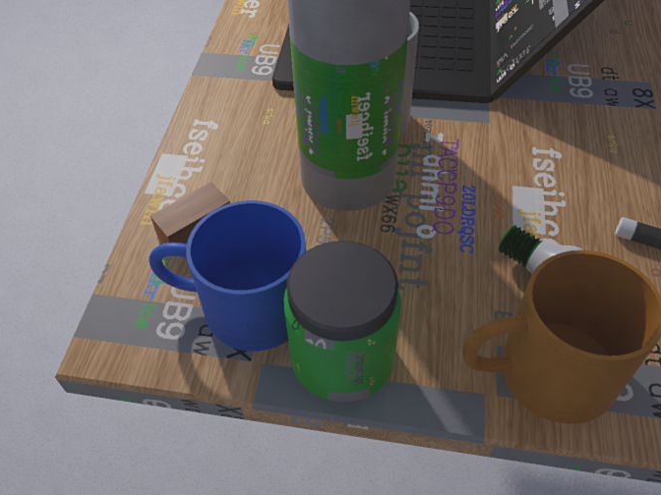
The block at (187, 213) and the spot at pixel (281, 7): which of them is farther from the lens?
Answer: the spot at pixel (281, 7)
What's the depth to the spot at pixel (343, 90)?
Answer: 48.4 cm
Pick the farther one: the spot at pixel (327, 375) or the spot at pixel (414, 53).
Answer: the spot at pixel (414, 53)
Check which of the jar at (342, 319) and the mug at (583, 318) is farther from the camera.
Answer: the mug
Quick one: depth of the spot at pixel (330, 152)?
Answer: 53.6 cm
